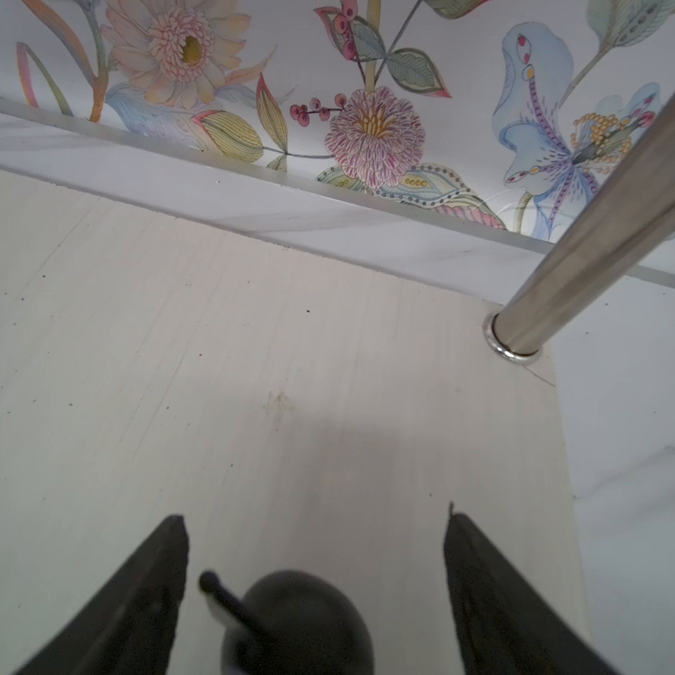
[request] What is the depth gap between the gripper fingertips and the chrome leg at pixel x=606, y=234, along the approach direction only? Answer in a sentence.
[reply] To be level with the chrome leg at pixel x=606, y=234, the gripper must still advance 0.077 m.
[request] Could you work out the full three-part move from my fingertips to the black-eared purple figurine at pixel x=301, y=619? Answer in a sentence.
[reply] The gripper-frame move from the fingertips to the black-eared purple figurine at pixel x=301, y=619 is 0.002 m to the left, 0.009 m down and 0.014 m back.
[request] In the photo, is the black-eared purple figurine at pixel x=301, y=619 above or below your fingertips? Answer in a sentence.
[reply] The black-eared purple figurine at pixel x=301, y=619 appears below the fingertips in the photo.
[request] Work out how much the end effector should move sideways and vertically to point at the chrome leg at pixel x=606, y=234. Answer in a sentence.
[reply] To point right at the chrome leg at pixel x=606, y=234, I need to shift 0.113 m to the right and 0.050 m up.
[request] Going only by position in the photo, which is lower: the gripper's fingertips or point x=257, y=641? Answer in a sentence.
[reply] Point x=257, y=641 is lower in the photo.
